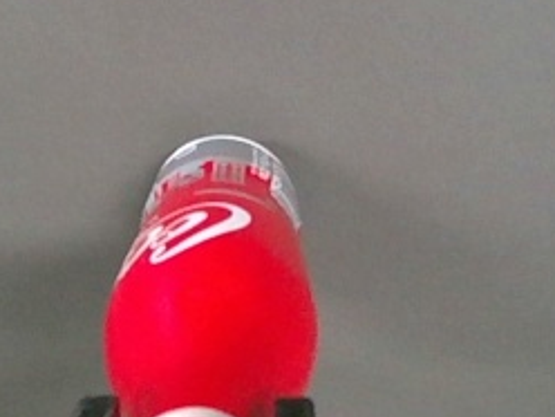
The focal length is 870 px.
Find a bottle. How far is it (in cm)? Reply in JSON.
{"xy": [211, 326], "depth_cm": 17.6}
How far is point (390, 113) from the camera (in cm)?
32.7
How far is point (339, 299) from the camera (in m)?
0.345
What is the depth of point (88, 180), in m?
0.332
